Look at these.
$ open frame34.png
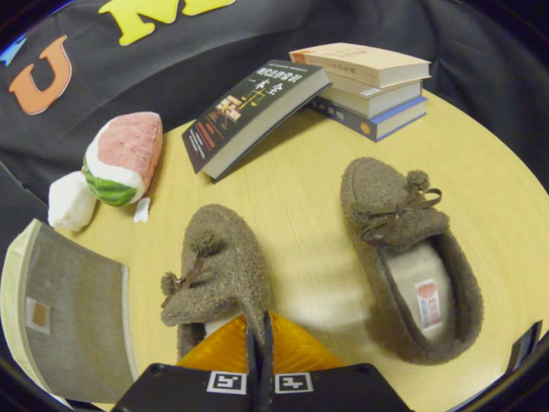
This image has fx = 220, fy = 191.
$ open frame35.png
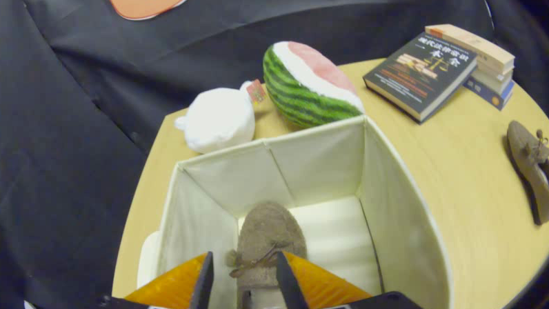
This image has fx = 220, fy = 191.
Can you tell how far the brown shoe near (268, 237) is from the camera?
The camera is 22.9 centimeters from the brown shoe near (268, 237).
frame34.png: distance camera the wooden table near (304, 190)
The camera is 29.7 centimeters from the wooden table near (304, 190).
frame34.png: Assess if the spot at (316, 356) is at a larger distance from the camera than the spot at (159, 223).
No.
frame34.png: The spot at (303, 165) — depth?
Estimated at 33.0 centimeters.
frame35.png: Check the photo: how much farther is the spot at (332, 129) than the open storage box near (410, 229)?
It's 7.0 centimeters farther away.
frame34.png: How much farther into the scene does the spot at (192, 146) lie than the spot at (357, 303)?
Looks like 19.5 centimeters.
